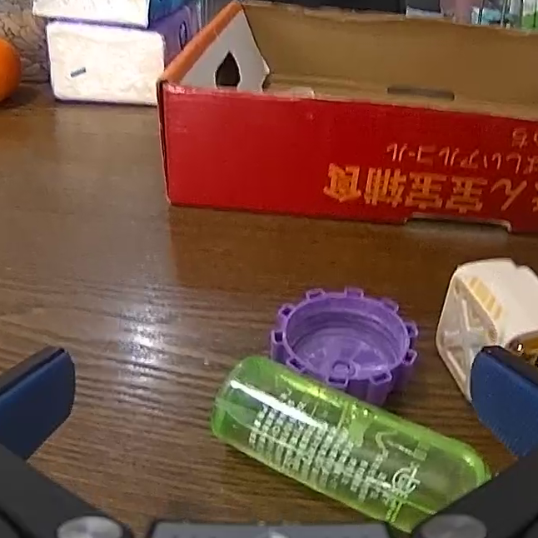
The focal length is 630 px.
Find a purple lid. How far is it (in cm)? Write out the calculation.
Pixel: (349, 341)
Endpoints: (278, 312), (414, 364)
Apparent size = √((414 − 278)² + (364 − 312)²) = 146 px
Physical size ≈ 5.5 cm
Depth = focal length × physical size / apparent size = 630 × 5.5 / 146 = 23.7 cm
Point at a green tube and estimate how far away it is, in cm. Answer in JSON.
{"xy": [391, 468], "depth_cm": 16.7}
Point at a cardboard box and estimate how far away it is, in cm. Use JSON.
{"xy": [288, 111], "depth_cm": 30.9}
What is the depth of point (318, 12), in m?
0.51
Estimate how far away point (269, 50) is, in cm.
52.5
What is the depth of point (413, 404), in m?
0.22
